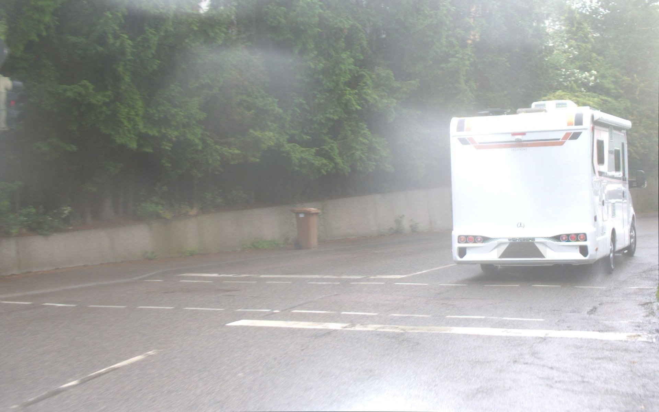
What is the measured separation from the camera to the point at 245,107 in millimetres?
25752

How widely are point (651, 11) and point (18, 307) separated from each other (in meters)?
39.8

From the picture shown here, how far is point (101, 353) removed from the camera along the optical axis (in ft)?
36.2

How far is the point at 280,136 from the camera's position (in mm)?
25762

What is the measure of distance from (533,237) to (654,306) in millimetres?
3036

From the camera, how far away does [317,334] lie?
12.2 metres

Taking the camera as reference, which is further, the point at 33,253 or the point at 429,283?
the point at 33,253

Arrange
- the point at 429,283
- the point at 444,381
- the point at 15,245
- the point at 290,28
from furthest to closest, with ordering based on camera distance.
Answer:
the point at 290,28
the point at 15,245
the point at 429,283
the point at 444,381

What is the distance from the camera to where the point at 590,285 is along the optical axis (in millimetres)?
17504

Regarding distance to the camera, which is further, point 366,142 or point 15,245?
point 366,142

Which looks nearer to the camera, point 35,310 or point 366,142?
point 35,310

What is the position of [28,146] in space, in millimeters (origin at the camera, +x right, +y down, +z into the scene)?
(-5325, -977, 20977)

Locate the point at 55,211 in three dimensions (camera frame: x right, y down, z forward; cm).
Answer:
(-498, 17, 2152)

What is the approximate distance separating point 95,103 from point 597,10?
35419mm

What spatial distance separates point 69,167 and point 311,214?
678 cm

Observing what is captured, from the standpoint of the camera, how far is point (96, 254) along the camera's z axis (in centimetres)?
2196

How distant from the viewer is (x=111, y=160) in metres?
22.2

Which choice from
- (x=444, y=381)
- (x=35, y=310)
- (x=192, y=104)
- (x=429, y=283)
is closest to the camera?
(x=444, y=381)

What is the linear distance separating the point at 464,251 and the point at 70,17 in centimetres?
866

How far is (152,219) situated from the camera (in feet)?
79.4

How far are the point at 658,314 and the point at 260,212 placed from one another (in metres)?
15.0

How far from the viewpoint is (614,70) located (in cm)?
4806

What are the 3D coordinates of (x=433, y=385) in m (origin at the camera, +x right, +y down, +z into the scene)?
(0.84, 1.44, 9.28)
